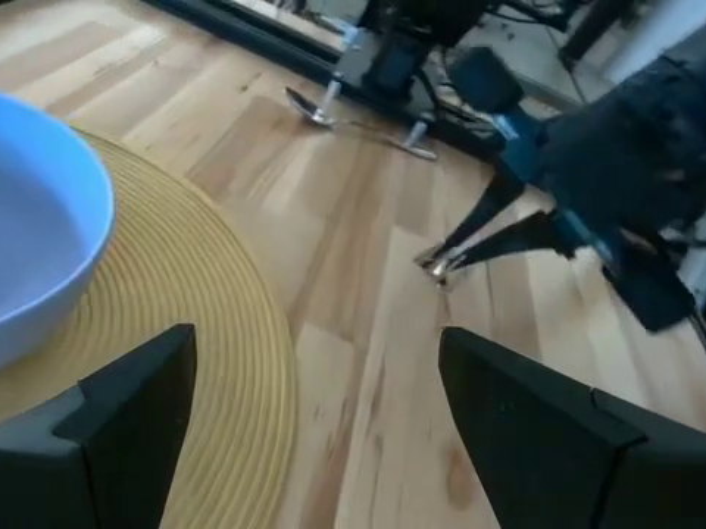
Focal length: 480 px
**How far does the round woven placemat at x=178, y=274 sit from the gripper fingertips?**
20.2 centimeters.

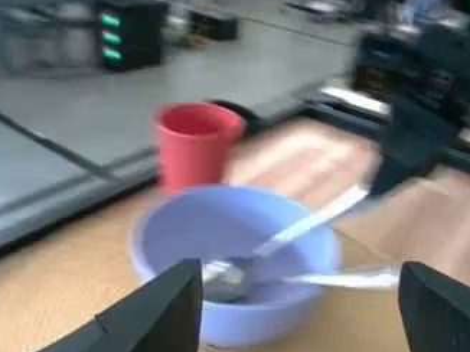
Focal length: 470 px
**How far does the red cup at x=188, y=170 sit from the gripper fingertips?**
35.1 centimeters.

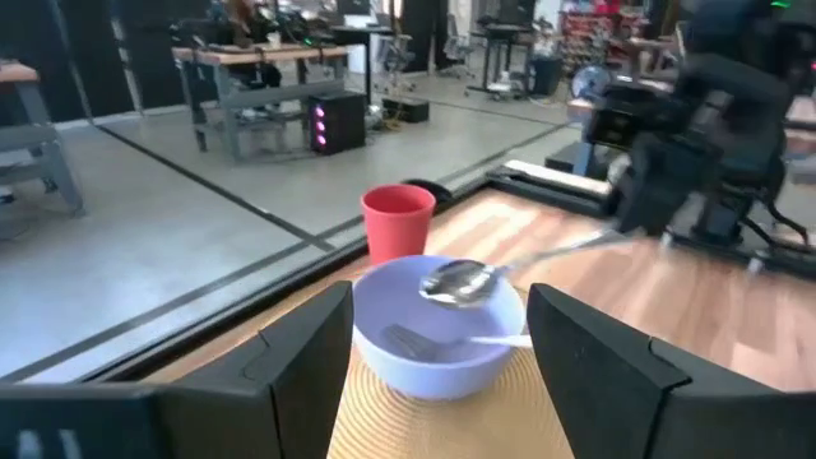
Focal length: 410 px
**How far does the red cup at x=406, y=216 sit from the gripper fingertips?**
33.5 centimeters.

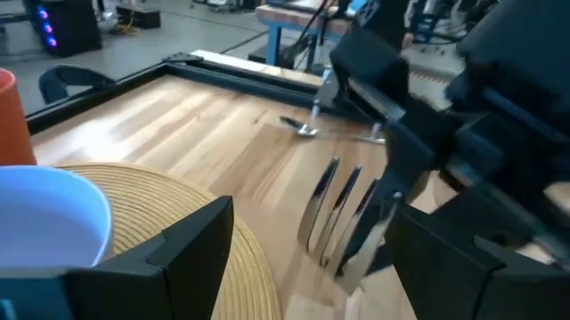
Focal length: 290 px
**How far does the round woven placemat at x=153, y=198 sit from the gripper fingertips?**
24.5 centimeters.

